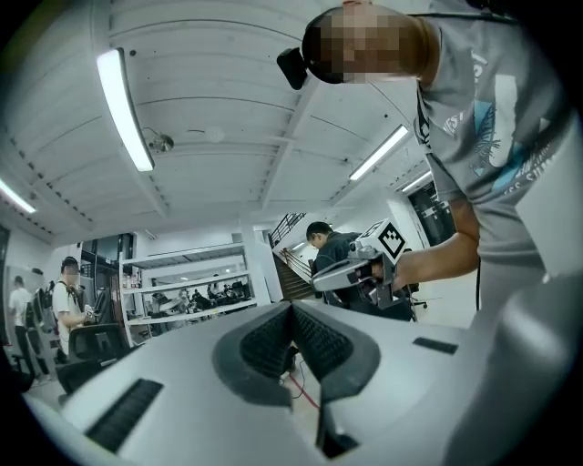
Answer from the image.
pixel column 399, row 275 depth from viewpoint (cm) ... 23.7
pixel column 183, row 317 observed depth (cm) ... 132.2
pixel column 382, row 305 depth from viewpoint (cm) ... 21.9
distance pixel column 382, row 305 to pixel column 367, row 238 (cm) ... 13.9
